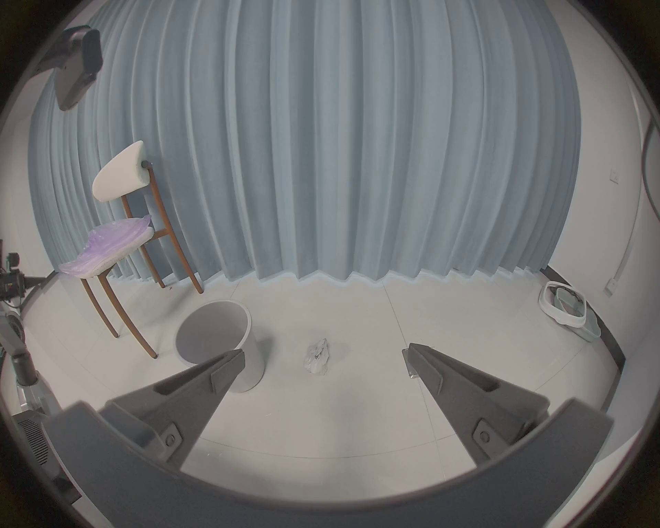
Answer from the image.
### Range to the point at (431, 311)? Use a full sentence.
Relative to the camera, the point at (431, 311) sits at a depth of 73.9 centimeters.

### depth from camera for the point at (279, 245)
Tell me briefly.
The depth of the point at (279, 245) is 90.8 centimeters.

### Out of the point at (307, 422) and the point at (288, 169), which is closer in? Use a full sentence.
For the point at (307, 422) versus the point at (288, 169), closer to the camera is the point at (307, 422).

### Need depth of the point at (429, 111) from the camera. Use a full sentence.
From the look of it, the point at (429, 111) is 52.1 centimeters from the camera.

